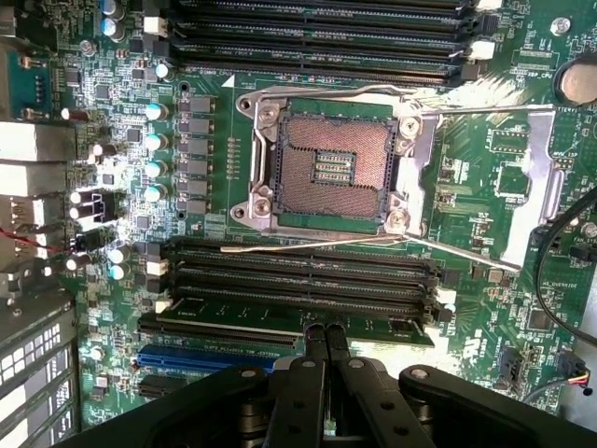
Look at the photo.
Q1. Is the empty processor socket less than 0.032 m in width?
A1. no

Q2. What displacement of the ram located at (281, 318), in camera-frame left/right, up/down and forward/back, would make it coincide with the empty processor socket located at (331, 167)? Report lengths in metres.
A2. right: 0.026 m; up: 0.077 m; back: 0.001 m

